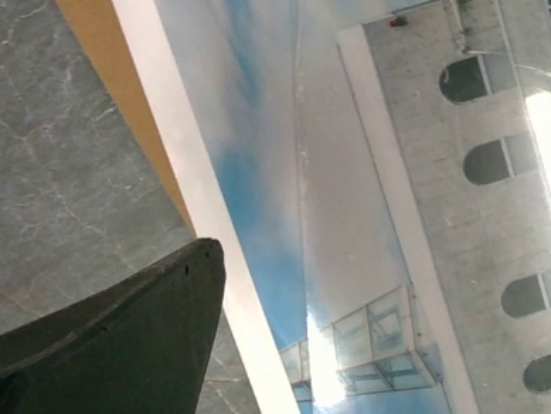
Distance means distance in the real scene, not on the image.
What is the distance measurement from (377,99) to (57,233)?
136mm

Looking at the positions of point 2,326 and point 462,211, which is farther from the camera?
point 2,326

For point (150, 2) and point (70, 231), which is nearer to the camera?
point (150, 2)

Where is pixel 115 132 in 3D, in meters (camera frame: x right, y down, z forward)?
(-0.060, -0.029, 0.252)

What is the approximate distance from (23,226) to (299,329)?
11.5 centimetres

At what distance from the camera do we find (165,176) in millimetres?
252

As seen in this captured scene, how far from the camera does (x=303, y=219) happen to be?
0.249 metres

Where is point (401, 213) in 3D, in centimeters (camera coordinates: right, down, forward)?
(5.1, 0.3, 24.5)

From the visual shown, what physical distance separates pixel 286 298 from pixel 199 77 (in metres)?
0.094

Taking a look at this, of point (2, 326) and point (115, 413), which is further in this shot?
point (2, 326)

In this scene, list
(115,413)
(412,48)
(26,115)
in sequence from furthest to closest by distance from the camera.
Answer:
(26,115) > (412,48) > (115,413)

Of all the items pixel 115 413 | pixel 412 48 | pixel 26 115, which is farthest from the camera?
pixel 26 115

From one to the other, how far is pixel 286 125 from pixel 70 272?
4.08 inches

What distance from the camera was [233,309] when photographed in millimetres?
259

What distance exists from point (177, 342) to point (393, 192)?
14.0 cm

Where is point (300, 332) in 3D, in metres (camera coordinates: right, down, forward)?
(0.012, 0.051, 0.258)

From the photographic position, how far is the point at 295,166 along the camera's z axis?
9.68 inches

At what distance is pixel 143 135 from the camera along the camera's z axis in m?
0.250

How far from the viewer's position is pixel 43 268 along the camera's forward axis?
26.5 centimetres

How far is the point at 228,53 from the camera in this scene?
24.0 cm

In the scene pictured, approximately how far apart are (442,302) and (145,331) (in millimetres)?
168

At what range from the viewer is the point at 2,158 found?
0.258 metres

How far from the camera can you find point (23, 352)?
0.089 m
